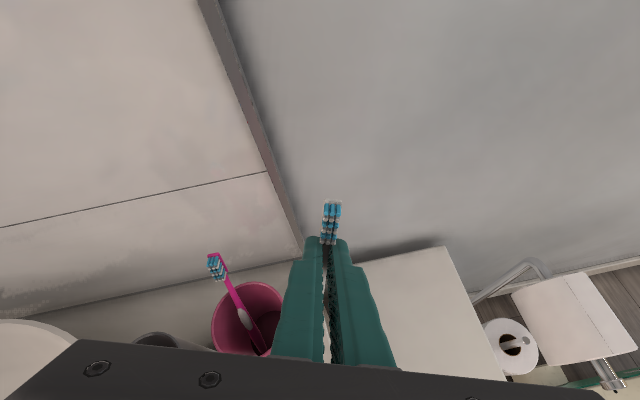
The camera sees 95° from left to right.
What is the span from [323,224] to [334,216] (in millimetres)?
12

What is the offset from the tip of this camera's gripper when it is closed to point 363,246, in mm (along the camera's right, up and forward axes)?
(69, -40, 283)

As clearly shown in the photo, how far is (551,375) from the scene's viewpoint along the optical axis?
807mm

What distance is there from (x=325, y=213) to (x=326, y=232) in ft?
0.061

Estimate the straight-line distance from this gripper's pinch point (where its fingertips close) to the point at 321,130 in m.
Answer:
0.110

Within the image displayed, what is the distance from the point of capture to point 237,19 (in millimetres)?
171

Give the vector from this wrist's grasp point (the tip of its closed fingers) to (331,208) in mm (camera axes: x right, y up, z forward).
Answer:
(4, 32, -32)

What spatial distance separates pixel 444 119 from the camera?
0.272m

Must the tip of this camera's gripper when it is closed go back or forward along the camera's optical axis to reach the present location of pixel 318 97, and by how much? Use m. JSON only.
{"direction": "forward", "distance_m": 0.021}

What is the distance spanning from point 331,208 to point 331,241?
0.023m

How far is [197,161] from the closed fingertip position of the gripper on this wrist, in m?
0.133

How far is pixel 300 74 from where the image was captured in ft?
0.680

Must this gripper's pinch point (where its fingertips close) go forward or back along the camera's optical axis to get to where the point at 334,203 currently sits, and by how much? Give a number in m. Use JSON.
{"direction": "back", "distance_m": 0.027}

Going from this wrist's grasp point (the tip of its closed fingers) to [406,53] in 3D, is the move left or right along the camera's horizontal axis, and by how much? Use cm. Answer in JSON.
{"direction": "right", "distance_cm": 5.9}

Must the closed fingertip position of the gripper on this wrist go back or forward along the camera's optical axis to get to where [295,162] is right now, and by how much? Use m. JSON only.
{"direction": "forward", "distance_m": 0.079}

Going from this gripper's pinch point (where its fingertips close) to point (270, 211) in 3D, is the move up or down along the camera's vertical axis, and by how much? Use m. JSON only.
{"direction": "up", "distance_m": 0.025}

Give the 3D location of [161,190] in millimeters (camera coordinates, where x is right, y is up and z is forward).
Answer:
(-144, 9, 266)

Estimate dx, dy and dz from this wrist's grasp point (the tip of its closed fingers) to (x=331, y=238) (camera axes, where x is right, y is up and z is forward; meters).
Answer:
(0.004, 0.013, -0.019)

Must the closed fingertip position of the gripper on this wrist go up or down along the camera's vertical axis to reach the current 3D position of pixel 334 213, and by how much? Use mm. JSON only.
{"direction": "up", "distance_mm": 30}

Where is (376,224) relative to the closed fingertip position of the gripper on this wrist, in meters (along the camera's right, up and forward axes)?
(0.080, 0.002, 0.223)
